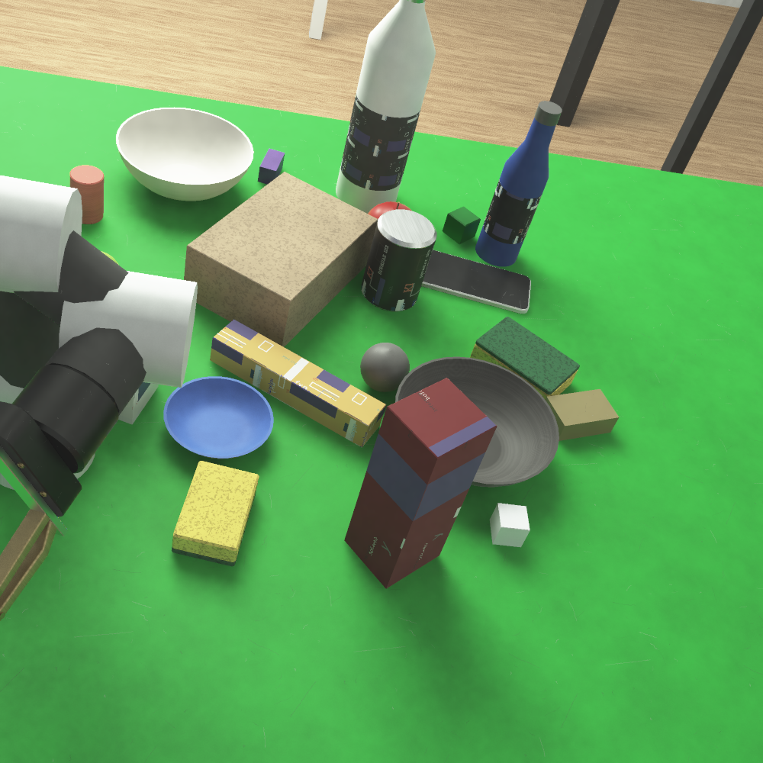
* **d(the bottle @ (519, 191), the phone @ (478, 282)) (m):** 0.13
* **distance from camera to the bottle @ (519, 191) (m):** 1.26
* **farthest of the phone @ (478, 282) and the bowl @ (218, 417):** phone
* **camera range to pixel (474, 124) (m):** 2.95
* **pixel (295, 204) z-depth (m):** 1.21
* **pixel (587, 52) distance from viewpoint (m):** 2.88
